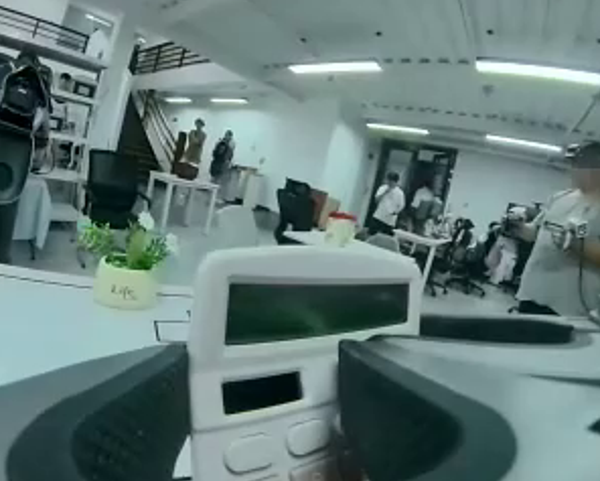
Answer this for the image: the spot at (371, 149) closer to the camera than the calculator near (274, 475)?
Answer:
no
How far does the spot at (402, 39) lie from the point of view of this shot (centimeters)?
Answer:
It's 292.7 cm away.
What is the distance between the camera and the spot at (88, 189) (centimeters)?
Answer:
208.2 cm or so.
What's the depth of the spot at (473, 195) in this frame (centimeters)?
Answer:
Estimated at 486.1 cm.
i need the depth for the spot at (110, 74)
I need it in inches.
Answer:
109.5 in from the camera.
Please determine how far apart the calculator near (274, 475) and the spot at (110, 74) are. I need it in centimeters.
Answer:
They're about 395.8 cm apart.
